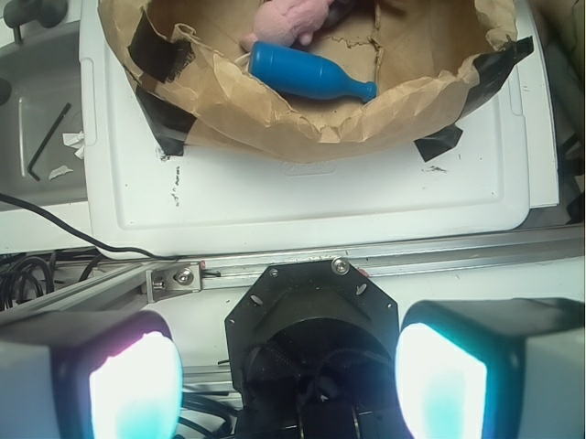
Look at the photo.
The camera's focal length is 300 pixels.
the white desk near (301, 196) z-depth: 28.0 cm
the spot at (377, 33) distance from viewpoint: 26.4 cm
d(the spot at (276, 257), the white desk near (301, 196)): 6.2 cm
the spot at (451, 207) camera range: 27.5 cm
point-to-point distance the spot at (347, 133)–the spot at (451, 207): 16.3 cm
